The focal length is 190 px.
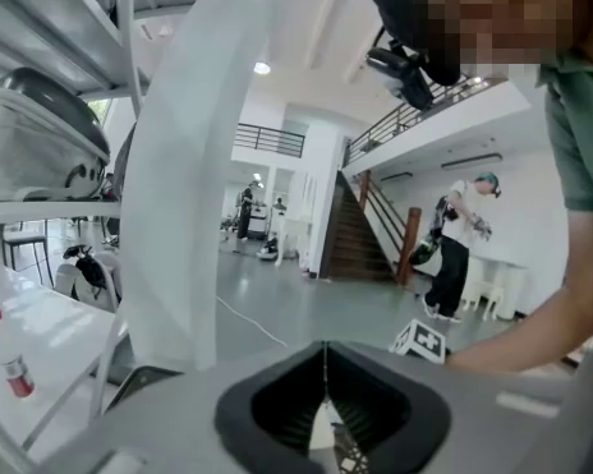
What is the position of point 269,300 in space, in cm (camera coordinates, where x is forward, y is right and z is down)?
(177.4, -26.6, 60.2)

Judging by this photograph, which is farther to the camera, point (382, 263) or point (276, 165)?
point (276, 165)

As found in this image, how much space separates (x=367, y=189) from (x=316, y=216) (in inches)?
100.11

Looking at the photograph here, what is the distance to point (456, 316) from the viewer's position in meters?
1.849

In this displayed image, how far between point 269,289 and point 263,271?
597mm

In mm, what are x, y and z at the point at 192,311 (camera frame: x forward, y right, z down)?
(461, -276, 189)

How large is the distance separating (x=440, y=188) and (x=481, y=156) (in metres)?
1.174

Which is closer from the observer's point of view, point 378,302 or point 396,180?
point 378,302

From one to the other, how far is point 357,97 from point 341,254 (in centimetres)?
574.0

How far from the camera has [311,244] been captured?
271.9 centimetres

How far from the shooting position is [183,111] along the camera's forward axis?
0.411 metres

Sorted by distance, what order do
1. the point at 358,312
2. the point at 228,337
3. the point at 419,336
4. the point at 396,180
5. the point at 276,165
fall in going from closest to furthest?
the point at 419,336 < the point at 228,337 < the point at 358,312 < the point at 396,180 < the point at 276,165

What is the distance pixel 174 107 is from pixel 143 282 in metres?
0.445

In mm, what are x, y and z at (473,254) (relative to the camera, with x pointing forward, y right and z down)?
(2555, 3040, 266)

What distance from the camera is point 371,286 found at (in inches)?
102.16

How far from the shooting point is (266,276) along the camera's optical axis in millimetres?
2394

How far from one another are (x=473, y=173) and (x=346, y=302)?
132.96 inches

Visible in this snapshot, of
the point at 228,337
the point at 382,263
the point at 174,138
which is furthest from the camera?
the point at 382,263

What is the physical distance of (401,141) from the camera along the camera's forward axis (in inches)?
127.18

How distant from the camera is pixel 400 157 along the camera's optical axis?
3.475m

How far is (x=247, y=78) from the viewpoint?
575 mm

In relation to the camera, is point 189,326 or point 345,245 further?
point 345,245

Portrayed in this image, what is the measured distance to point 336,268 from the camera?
9.366 feet
